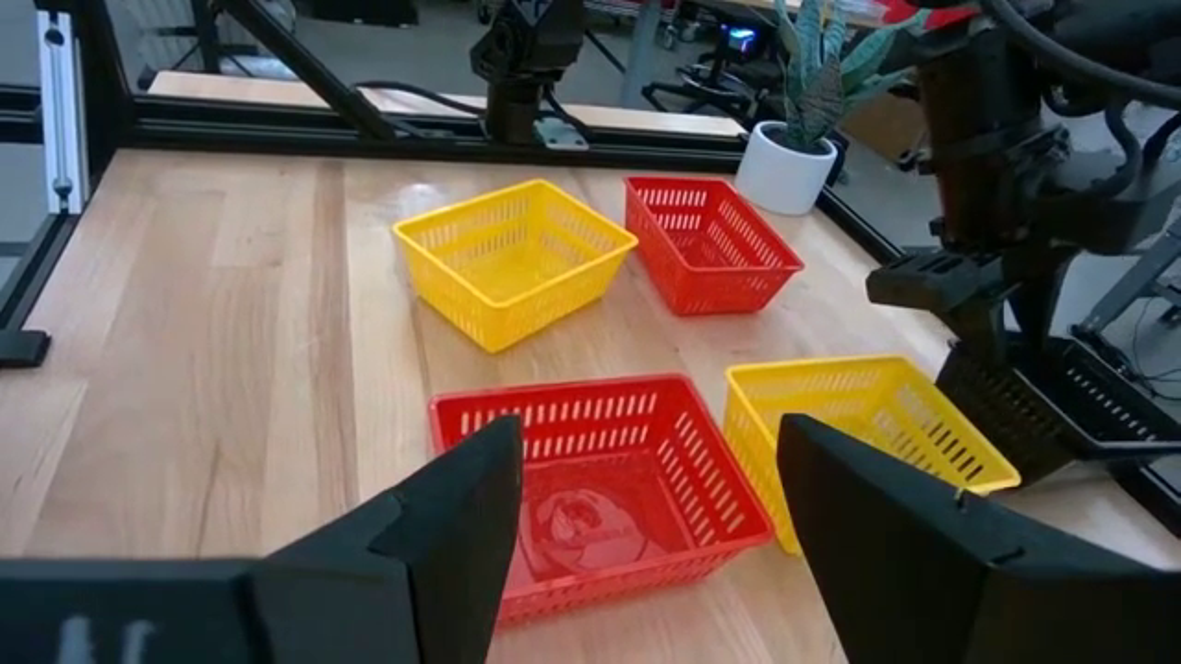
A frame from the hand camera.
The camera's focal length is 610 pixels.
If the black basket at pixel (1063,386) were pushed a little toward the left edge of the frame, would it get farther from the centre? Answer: no
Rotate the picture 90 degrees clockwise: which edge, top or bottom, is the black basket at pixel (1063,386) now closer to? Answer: bottom
